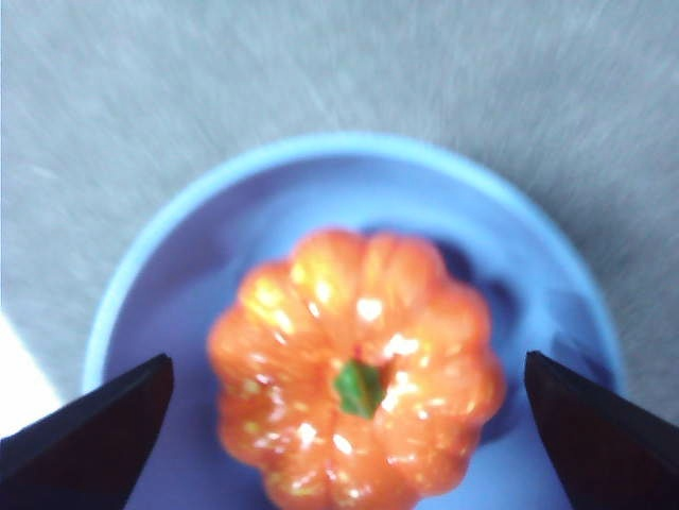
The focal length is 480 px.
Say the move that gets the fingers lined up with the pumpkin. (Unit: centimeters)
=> 0.2 centimetres right; 0.5 centimetres up
